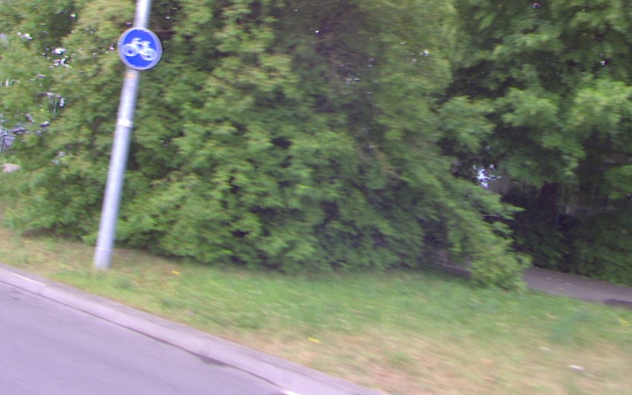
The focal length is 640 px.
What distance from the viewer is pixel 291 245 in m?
7.45

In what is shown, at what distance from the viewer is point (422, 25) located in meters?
8.18

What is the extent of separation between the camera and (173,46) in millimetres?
7865

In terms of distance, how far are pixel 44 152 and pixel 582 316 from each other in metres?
7.24

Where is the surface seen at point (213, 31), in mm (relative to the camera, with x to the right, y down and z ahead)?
(-1255, -1949, 7712)

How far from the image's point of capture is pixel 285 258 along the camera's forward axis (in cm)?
810

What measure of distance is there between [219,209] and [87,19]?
2443mm

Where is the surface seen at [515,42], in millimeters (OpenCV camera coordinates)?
(3692, -2755, 11659)

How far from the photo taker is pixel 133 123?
708 centimetres

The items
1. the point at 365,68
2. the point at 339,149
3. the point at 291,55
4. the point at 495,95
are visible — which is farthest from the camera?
the point at 495,95

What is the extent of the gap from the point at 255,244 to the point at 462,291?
9.50 ft

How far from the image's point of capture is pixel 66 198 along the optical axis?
792cm

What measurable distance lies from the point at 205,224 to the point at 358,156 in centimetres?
244

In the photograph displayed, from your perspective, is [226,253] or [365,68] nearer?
[226,253]

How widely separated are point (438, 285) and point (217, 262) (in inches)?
106

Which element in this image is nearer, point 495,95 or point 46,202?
point 46,202

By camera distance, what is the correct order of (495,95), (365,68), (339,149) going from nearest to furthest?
1. (339,149)
2. (365,68)
3. (495,95)

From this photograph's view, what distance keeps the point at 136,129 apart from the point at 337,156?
239cm

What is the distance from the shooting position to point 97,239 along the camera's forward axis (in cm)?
764

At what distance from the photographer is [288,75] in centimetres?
668

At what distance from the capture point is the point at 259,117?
7.29m

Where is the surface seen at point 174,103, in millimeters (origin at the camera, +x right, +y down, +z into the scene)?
(-1588, -1026, 7173)

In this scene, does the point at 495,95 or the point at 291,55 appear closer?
the point at 291,55
